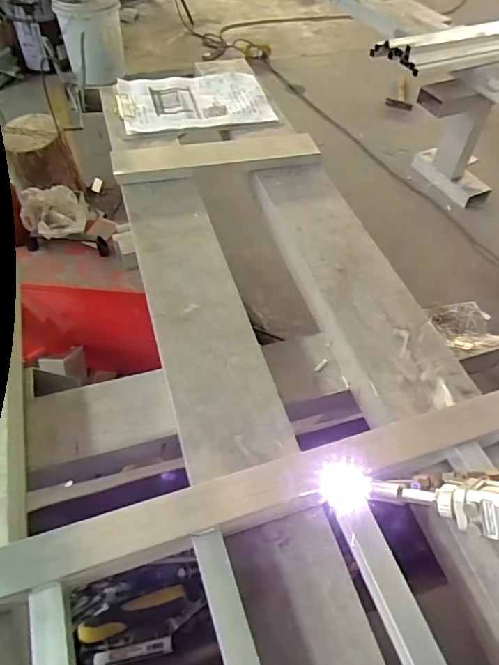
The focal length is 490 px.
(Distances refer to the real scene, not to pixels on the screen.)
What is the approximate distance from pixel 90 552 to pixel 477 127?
207.5cm

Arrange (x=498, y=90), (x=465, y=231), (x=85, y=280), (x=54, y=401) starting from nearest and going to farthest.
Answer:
1. (x=54, y=401)
2. (x=85, y=280)
3. (x=498, y=90)
4. (x=465, y=231)

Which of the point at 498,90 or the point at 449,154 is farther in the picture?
the point at 449,154

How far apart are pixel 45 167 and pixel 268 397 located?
1482 mm

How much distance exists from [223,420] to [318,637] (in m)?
0.223

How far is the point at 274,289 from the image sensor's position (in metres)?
1.581

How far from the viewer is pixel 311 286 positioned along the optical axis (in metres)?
0.704

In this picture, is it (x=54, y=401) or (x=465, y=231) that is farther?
(x=465, y=231)

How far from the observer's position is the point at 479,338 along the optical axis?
71.6 centimetres

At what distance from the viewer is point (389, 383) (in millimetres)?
582

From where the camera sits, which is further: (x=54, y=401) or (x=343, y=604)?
(x=54, y=401)

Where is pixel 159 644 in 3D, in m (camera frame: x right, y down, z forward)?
(-0.102, 0.356, 0.562)

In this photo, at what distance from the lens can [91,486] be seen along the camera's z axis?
2.078 feet

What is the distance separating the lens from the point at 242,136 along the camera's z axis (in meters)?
0.913

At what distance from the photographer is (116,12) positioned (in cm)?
240.6

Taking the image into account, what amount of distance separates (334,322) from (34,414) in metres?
0.396

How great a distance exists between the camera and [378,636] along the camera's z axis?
420 mm

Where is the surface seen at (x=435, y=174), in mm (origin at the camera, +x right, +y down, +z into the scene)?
(760, -643, 2004)

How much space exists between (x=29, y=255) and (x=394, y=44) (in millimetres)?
1317

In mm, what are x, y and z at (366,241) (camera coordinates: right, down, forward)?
(176, -137, 742)

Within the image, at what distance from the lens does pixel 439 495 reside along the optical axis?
38.6 cm

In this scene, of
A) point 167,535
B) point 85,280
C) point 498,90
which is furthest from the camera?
point 498,90

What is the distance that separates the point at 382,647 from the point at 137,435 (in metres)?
0.339
